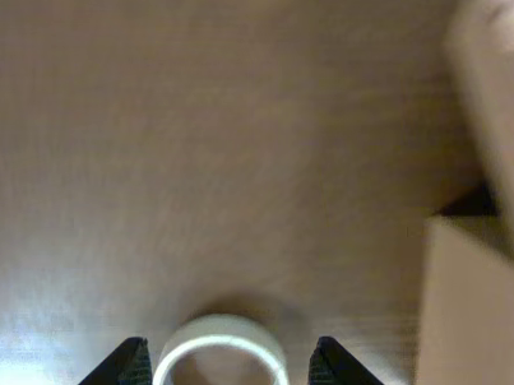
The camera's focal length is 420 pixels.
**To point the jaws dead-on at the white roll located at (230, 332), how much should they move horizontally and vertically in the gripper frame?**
Left by 4 mm, then down by 113 mm

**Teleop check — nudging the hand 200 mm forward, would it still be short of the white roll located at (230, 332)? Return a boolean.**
False

